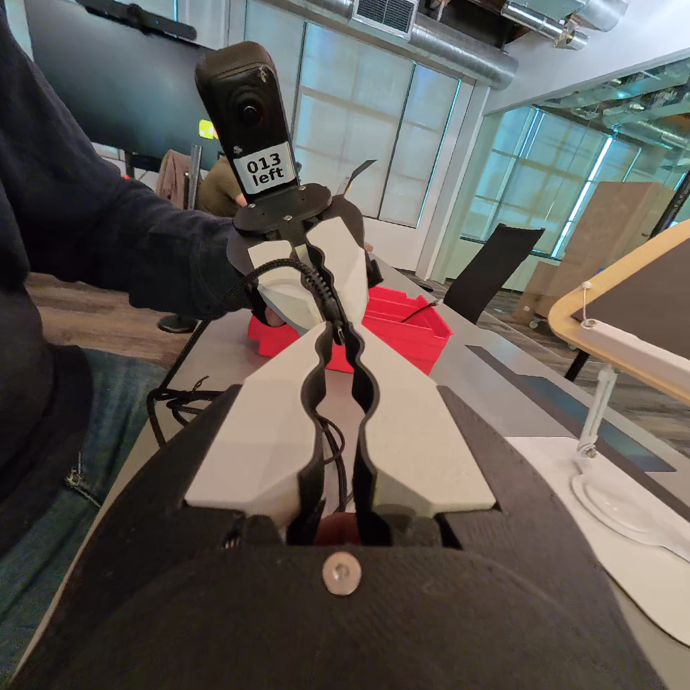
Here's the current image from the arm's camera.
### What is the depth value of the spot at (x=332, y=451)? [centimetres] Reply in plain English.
Relative to the camera, the spot at (x=332, y=451) sits at a depth of 33.1 cm.

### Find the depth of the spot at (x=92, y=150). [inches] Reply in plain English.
In this image, the depth of the spot at (x=92, y=150) is roughly 12.4 in.

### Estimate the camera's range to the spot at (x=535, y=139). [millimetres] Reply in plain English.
Seen from the camera, the spot at (x=535, y=139) lies at a depth of 5156 mm.

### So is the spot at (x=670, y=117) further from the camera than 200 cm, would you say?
yes

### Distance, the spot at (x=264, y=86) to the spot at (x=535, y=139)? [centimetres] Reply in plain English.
A string stretched from the spot at (x=264, y=86) to the spot at (x=535, y=139) would measure 655.7 cm.

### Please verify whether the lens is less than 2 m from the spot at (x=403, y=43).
no

